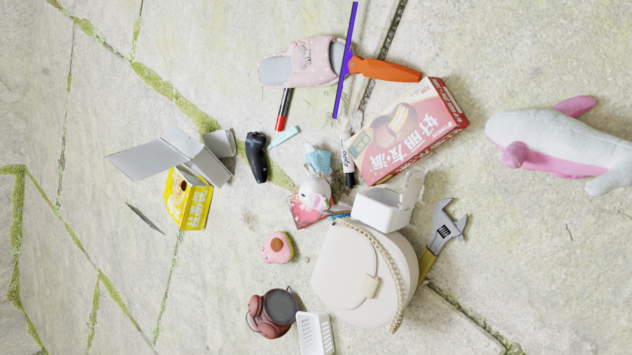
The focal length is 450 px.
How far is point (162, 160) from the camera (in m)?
1.150
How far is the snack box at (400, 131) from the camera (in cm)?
90.7
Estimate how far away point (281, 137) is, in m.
1.162
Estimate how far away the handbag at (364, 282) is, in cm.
94.3
